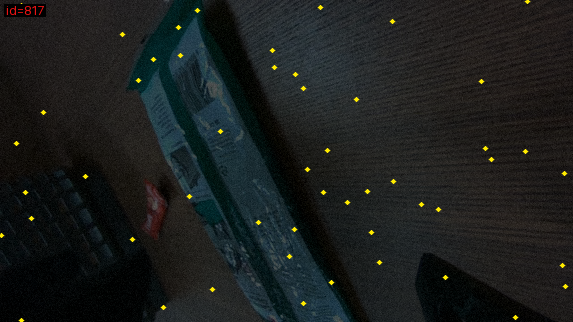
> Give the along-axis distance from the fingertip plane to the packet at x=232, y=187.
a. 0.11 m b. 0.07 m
a. 0.11 m
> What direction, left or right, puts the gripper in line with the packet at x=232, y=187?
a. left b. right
a. left
